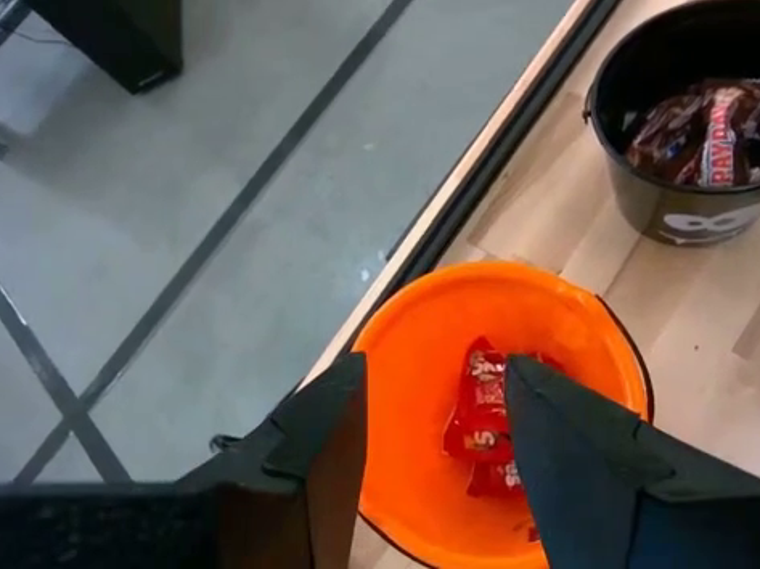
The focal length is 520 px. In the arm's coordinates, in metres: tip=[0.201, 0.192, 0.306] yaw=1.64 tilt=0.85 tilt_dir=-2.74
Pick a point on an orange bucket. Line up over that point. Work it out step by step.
Orange bucket: pixel (502, 301)
Going straight down, the gripper lands at: (559, 481)
Gap right in the image: about -0.012 m
Gap up in the image: about 0.097 m
Image right, in the arm's axes = (cos(yaw), sin(yaw)) = (cos(1.64), sin(1.64)) = (-0.069, 0.998)
Image up, in the arm's axes = (-sin(yaw), cos(yaw)) = (-0.998, -0.069)
Move = gap right * image right + gap up * image up = -0.012 * (-0.069, 0.998) + 0.097 * (-0.998, -0.069) = (-0.096, -0.019) m
New position = tip + move = (0.201, 0.192) + (-0.096, -0.019) = (0.105, 0.173) m
Distance to move = sqrt((-0.096)^2 + (-0.019)^2) = 0.098 m
Already lined up (within 0.02 m)? 0.098 >= 0.02, so no
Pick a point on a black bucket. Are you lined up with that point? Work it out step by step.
Black bucket: pixel (730, 37)
Going straight down, the gripper lands at: (559, 481)
Gap right in the image: about 0.158 m
Gap up in the image: about 0.270 m
Image right, in the arm's axes = (cos(yaw), sin(yaw)) = (cos(1.64), sin(1.64)) = (-0.069, 0.998)
Image up, in the arm's axes = (-sin(yaw), cos(yaw)) = (-0.998, -0.069)
Move = gap right * image right + gap up * image up = 0.158 * (-0.069, 0.998) + 0.270 * (-0.998, -0.069) = (-0.280, 0.139) m
New position = tip + move = (0.201, 0.192) + (-0.280, 0.139) = (-0.079, 0.331) m
Distance to move = sqrt((-0.280)^2 + 0.139^2) = 0.313 m
Lined up (within 0.02 m)? 0.313 >= 0.02, so no
